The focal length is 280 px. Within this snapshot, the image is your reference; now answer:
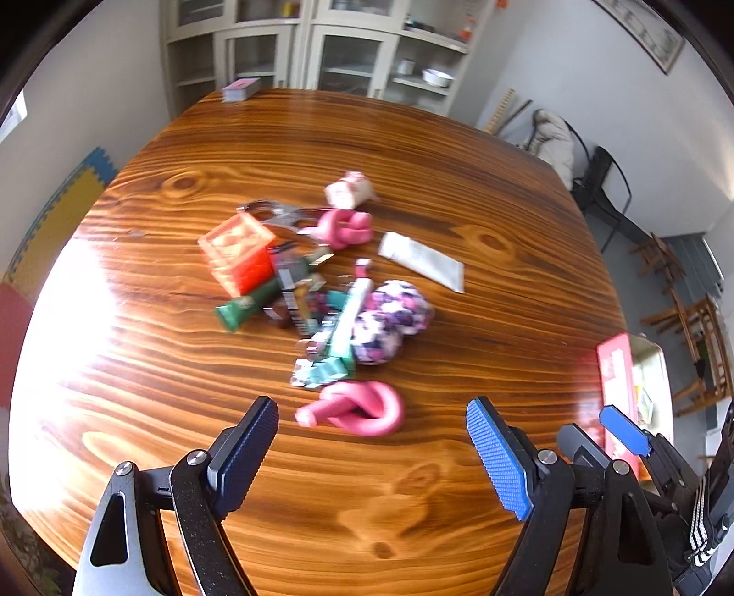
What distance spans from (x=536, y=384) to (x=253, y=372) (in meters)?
0.302

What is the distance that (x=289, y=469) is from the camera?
20.2 cm

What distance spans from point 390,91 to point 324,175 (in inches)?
62.31

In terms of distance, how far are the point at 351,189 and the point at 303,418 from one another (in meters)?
0.251

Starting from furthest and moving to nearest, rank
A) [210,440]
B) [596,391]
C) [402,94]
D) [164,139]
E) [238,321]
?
1. [402,94]
2. [164,139]
3. [596,391]
4. [238,321]
5. [210,440]

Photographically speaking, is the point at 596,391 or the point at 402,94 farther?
the point at 402,94

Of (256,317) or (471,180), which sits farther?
(471,180)

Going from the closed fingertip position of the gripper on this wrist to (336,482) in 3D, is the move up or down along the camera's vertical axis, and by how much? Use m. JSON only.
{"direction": "down", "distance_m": 0.096}

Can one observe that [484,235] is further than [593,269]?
No

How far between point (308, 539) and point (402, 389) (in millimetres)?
160

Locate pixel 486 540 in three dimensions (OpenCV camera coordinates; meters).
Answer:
(0.112, 0.212, 0.198)

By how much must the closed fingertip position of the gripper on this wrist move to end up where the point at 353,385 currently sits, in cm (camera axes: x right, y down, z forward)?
(-1.4, 1.4, 8.7)

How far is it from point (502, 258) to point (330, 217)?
9.36 inches

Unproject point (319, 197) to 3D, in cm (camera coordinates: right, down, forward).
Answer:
(-6.7, -16.1, 33.5)

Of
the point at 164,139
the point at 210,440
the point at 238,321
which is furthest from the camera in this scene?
the point at 164,139

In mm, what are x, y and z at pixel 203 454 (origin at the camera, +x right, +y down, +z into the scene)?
(-54, 42, 72)

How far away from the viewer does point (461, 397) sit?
0.850 ft

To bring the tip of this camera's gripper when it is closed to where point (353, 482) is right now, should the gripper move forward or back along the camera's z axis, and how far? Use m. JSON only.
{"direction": "forward", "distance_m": 0.077}

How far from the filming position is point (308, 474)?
0.667 ft

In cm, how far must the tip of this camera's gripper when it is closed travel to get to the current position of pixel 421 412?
13.2

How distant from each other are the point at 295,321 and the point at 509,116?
79.69 inches

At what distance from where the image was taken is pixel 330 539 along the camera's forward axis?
181 mm

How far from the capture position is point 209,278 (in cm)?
25.7

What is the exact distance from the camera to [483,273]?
0.335m

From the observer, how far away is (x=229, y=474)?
0.224 ft

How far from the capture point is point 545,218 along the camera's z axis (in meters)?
0.444

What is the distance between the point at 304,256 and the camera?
270 millimetres
